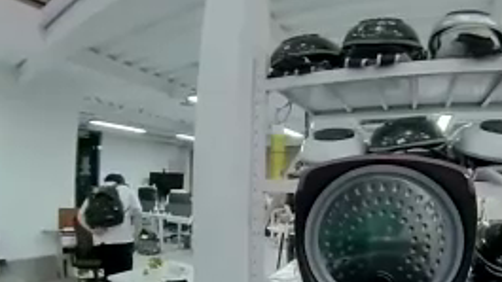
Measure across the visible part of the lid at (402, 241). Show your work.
True size ≈ 27.1 cm
Opposite edges: (294, 231), (475, 249)
Apparent size = √((475 - 294)² + (249 - 231)²) = 182 px
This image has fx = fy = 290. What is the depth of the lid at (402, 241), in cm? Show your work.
Depth = focal length · true size / apparent size = 290 · 27.1 / 182 = 43.2 cm
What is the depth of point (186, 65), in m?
3.38
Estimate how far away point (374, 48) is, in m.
0.96
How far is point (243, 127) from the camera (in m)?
1.18
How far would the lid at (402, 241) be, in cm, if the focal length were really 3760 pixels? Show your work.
Depth = focal length · true size / apparent size = 3760 · 27.1 / 182 = 559.9 cm
